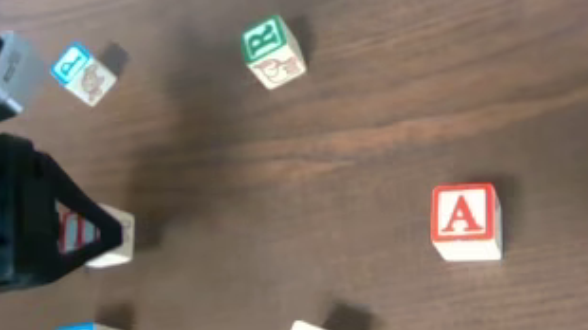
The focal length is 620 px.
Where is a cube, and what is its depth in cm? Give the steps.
Pixel: (465, 222)
Opposite edges: (466, 184), (466, 260)
Span in pixels = 260 - 184 = 76 px
True span ~ 3.9 cm
Distance from the camera = focal length * true span / span in pixels = 620 * 3.9 / 76 = 31.8 cm
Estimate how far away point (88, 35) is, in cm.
50.8
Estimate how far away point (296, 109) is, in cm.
39.8
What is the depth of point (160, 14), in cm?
48.2
